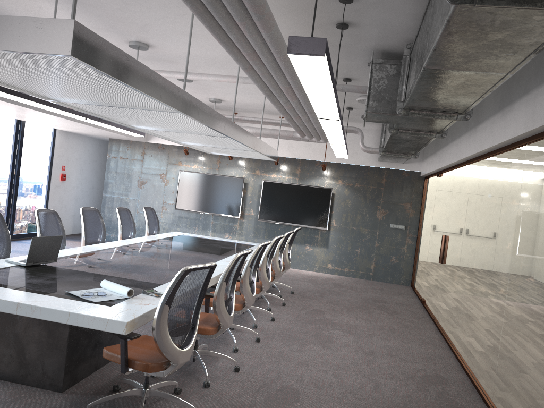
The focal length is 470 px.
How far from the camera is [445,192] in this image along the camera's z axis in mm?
7828

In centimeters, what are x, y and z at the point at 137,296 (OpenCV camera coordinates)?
(-107, 73, 375)

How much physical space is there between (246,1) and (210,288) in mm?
5332

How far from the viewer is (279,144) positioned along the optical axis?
431 inches

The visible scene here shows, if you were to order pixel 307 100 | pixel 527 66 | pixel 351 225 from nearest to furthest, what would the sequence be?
pixel 527 66 < pixel 307 100 < pixel 351 225

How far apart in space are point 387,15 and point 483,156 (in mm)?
2327

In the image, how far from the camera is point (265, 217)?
10870mm

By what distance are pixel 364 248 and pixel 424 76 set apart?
7.47 m

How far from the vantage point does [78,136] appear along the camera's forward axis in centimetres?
1188

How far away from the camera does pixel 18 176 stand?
10014 millimetres

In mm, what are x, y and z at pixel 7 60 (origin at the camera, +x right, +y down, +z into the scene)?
(-1650, -892, 2936)

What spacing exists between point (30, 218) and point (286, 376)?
837 centimetres

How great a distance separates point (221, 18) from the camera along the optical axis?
311cm

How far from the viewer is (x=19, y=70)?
126 inches

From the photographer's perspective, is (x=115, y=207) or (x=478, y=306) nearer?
(x=478, y=306)

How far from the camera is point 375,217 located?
10.5 m

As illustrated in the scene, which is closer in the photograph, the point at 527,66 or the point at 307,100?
the point at 527,66

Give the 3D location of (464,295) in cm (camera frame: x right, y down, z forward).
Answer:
(233, 111, 572)

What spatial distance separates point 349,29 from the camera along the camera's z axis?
179 inches

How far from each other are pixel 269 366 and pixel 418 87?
9.61ft

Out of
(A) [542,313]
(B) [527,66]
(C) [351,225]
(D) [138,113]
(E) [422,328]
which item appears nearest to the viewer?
(A) [542,313]

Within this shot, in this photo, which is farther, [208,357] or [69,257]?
[69,257]

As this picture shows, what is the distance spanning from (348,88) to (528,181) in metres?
2.73
